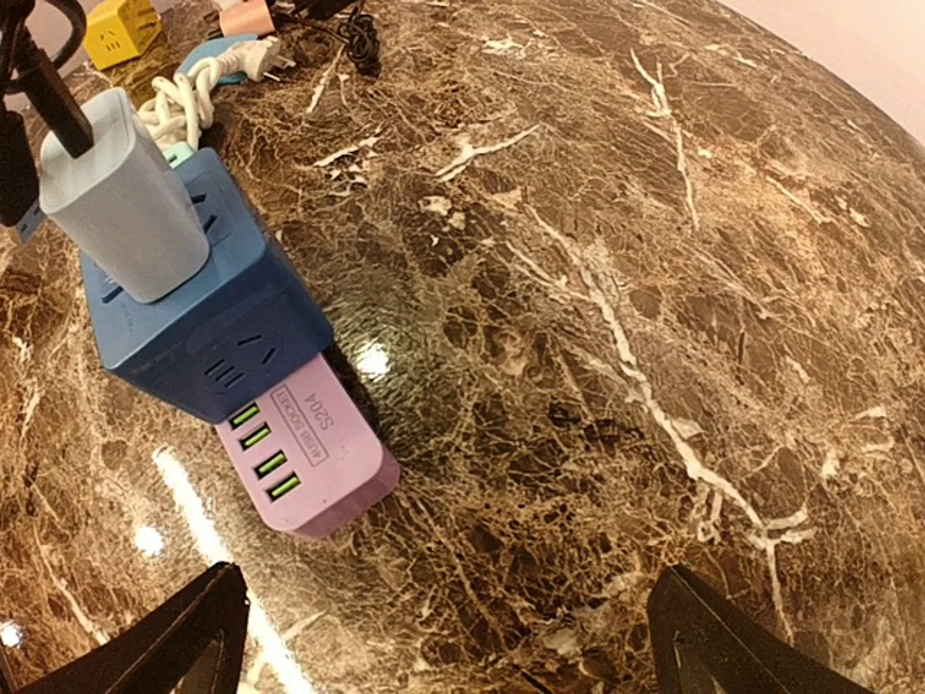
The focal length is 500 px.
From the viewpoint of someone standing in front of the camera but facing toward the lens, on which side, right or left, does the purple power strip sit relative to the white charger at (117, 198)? left
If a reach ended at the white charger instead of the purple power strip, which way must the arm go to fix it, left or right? right
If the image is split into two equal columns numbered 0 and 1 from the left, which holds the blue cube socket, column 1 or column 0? column 0
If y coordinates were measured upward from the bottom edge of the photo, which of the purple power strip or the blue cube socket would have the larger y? the blue cube socket
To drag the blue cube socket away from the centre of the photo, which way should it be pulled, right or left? left
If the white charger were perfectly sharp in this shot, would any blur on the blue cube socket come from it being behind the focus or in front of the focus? behind the focus
